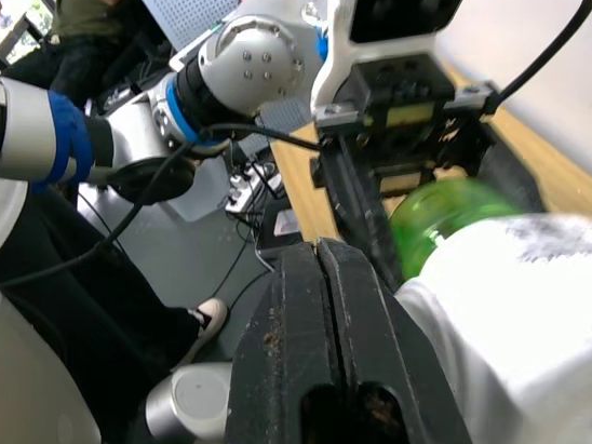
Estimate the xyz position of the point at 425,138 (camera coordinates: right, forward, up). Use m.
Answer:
(0.057, 0.188, 0.037)

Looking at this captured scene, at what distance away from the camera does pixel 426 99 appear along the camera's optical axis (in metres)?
0.169

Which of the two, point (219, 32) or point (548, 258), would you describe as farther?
point (219, 32)

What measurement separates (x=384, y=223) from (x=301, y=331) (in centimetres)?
9.6

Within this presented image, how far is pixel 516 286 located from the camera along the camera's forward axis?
88mm

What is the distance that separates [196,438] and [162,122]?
0.290 metres

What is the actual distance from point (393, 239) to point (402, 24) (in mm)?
87

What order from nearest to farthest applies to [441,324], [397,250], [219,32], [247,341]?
[247,341]
[441,324]
[397,250]
[219,32]

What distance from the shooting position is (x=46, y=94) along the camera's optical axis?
284 millimetres

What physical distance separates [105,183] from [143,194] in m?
0.032

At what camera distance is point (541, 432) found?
79 millimetres

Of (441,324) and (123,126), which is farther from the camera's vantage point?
(123,126)

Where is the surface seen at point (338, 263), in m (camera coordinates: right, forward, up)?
(0.008, 0.080, -0.008)

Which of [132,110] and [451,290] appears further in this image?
[132,110]

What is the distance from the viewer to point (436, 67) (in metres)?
0.176

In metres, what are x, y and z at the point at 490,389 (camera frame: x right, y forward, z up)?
(0.037, 0.082, -0.032)

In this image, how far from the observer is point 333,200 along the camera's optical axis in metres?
0.178

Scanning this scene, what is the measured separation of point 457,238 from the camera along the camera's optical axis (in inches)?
4.35

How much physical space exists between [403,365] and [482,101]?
15.6cm

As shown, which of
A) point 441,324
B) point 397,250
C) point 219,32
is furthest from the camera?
point 219,32

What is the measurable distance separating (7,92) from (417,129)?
25.9 cm

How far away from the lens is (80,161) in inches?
11.51

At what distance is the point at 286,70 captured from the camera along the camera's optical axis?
0.264 meters
